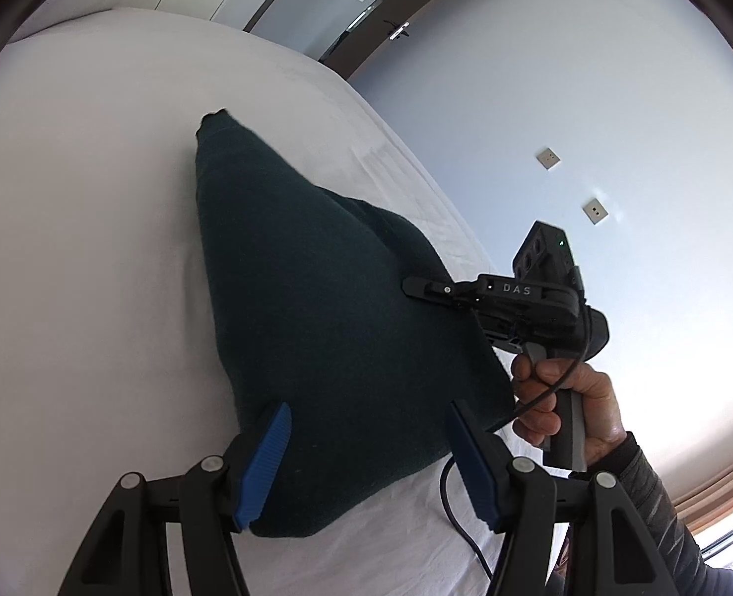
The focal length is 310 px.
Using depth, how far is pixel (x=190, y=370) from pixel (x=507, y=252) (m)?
1.381 meters
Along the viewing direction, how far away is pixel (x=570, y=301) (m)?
0.149 meters
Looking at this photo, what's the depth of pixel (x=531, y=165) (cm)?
114.8 centimeters
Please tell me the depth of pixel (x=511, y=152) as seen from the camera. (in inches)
47.3 inches
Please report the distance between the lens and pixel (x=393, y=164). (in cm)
55.5 centimeters
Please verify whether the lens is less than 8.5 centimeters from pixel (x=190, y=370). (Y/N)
N
